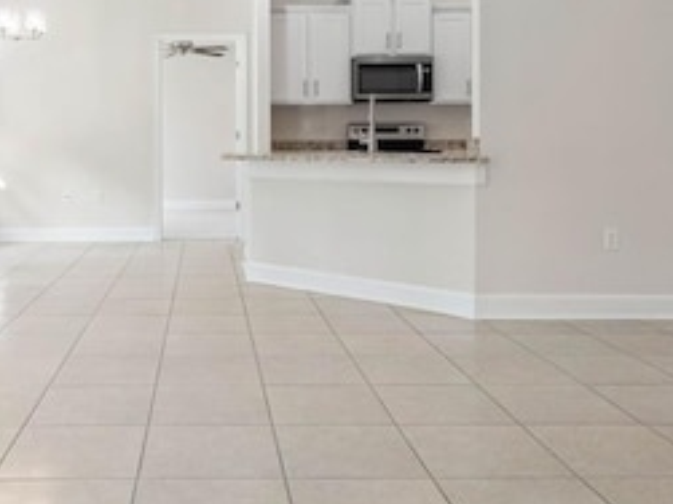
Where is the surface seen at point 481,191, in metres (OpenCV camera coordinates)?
(0.78, -0.36, 4.76)

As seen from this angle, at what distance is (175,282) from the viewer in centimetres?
592

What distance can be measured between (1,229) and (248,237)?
328cm

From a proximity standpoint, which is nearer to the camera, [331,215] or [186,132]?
[331,215]

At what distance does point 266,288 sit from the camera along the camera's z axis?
5.75m

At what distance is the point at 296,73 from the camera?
7586 millimetres

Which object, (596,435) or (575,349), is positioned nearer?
(596,435)

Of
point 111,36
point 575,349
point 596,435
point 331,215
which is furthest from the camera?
point 111,36

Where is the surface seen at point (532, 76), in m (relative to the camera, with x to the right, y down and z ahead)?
(1.07, -1.00, 4.71)

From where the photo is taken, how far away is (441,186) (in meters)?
4.90

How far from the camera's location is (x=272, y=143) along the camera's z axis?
306 inches

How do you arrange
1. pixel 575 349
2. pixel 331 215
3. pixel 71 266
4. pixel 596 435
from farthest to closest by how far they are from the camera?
pixel 71 266
pixel 331 215
pixel 575 349
pixel 596 435

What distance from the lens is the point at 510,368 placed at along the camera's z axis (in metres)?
3.88

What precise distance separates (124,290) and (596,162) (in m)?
3.07

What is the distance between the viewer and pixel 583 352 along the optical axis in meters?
4.20

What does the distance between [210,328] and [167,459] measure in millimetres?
1876

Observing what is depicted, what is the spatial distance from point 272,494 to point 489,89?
116 inches

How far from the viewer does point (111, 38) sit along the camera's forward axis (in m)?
7.77

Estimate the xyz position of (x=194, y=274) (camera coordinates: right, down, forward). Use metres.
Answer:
(-1.11, 0.16, 6.30)

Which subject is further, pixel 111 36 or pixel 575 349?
pixel 111 36

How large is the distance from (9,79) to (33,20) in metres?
1.45

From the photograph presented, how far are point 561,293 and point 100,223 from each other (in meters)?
4.83

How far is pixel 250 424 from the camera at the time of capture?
9.83 feet
